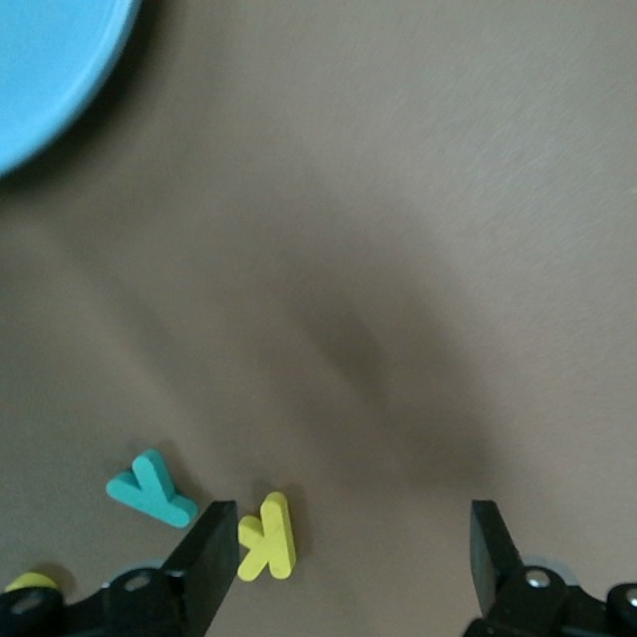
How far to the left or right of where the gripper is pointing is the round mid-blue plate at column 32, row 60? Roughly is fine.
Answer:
left 11 centimetres
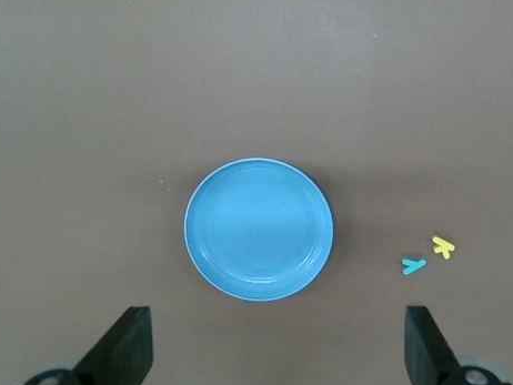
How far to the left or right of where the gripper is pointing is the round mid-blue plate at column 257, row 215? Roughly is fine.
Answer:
left 6 centimetres
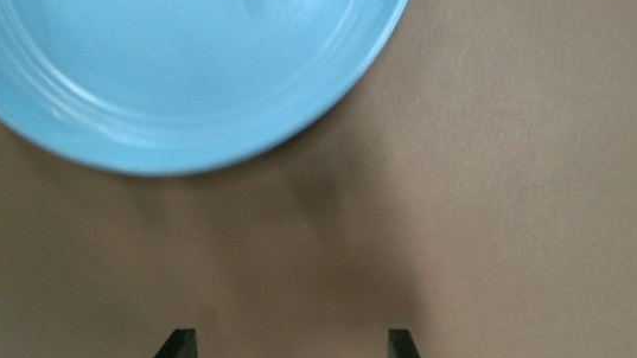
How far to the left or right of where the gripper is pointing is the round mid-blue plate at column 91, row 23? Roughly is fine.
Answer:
left 8 centimetres
